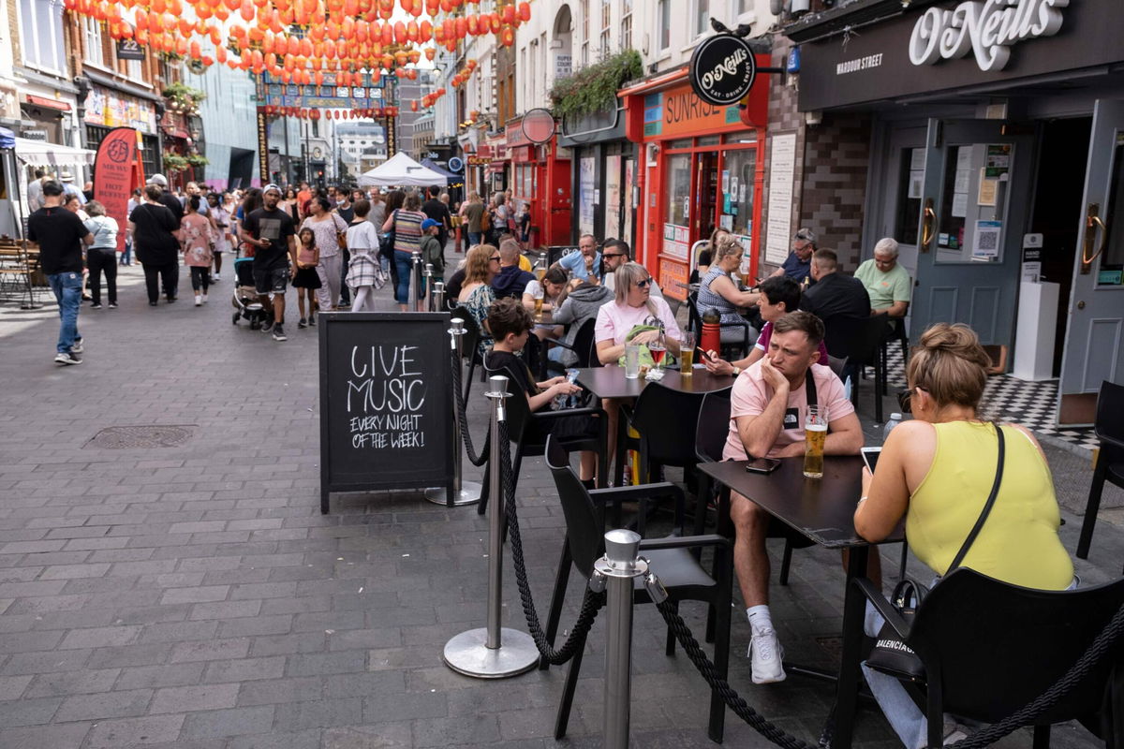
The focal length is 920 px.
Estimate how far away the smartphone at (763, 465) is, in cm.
377.3
